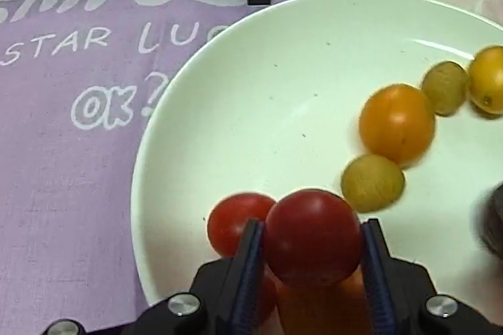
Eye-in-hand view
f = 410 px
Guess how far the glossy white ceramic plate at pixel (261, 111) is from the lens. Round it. ~20 cm
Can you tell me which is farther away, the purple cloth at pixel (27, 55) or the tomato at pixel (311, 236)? The purple cloth
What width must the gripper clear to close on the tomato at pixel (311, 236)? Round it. ~3 cm
